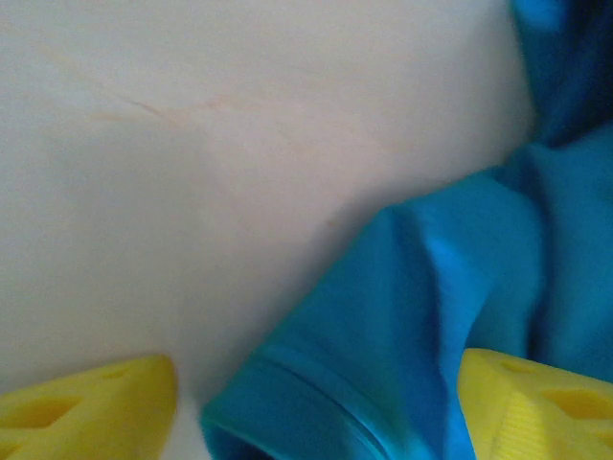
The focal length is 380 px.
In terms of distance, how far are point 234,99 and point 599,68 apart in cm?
11.1

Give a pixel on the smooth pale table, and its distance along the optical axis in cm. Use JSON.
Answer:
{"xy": [192, 144], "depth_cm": 8.5}

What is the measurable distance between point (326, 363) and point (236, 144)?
0.181ft

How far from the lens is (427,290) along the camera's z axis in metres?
0.094

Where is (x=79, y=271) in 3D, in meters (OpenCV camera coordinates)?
(-0.049, 0.009, 0.080)

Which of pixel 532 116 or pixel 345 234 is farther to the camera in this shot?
pixel 532 116

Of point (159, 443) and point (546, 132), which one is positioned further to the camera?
point (546, 132)

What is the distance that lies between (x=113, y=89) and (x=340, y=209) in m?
0.060

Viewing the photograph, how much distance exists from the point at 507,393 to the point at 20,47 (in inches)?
4.43

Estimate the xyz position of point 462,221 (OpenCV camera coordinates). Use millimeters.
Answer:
(40, -2, 96)

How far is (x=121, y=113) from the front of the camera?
79 mm

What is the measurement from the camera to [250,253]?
9.5cm

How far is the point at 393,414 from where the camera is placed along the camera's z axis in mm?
87

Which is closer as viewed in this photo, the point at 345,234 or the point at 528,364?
the point at 528,364

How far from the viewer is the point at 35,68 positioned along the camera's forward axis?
0.072 metres

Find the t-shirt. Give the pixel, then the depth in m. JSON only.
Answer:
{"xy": [402, 316], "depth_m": 0.092}

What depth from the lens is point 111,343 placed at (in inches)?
3.33

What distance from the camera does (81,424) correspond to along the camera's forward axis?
60 millimetres

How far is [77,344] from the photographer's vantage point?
8.2 centimetres
